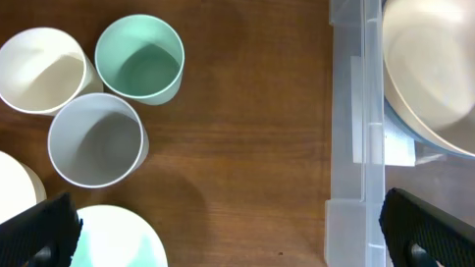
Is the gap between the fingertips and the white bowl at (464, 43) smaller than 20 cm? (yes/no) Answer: no
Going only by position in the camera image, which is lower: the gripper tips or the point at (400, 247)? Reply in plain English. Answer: The point at (400, 247) is lower in the camera image.
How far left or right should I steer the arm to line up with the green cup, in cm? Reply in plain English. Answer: 10.1 cm to the left, roughly.
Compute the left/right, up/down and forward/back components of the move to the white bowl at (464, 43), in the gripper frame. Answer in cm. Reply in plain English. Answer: Shift 27.1 cm to the right, 3.6 cm down and 28.9 cm forward.
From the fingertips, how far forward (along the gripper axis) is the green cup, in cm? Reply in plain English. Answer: Approximately 25.8 cm.
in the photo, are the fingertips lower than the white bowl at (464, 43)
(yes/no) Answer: Yes.
